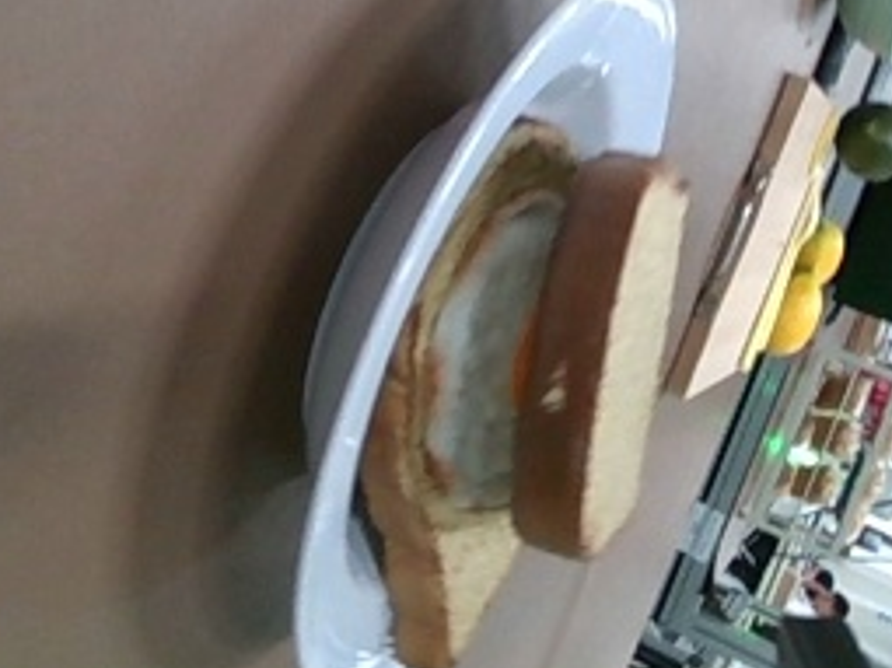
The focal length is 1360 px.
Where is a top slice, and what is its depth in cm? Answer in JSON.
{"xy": [599, 358], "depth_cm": 32.6}
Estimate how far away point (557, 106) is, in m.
0.396
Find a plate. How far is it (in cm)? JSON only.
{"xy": [351, 634], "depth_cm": 36.1}
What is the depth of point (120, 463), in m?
0.277
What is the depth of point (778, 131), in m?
0.918
